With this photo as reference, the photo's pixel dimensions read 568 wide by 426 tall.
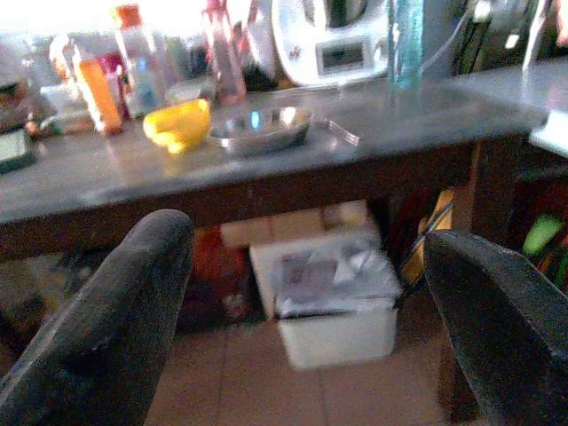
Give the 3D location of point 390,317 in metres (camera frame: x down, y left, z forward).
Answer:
(0.274, -0.271, 0.932)

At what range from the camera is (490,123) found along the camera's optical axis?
0.469 m

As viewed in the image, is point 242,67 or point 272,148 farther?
point 242,67

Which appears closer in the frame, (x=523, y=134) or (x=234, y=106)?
(x=523, y=134)

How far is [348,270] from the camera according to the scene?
3.152 ft

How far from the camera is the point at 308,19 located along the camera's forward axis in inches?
34.13

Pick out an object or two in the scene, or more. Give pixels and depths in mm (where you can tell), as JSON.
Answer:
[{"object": "plate", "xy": [259, 130]}, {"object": "bin", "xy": [333, 297], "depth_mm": 908}]

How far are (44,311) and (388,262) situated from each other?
1137mm

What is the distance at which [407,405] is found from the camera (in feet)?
2.956

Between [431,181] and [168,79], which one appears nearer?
[431,181]

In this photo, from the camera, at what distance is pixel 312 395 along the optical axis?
965 mm

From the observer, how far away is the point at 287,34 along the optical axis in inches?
33.75

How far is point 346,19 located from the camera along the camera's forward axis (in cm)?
83.4

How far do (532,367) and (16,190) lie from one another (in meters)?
0.671

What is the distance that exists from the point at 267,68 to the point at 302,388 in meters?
0.893

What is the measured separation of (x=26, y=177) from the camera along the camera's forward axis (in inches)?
24.11

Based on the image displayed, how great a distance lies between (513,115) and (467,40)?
628 mm

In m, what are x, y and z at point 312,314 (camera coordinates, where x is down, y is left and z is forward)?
(0.261, -0.069, 0.913)
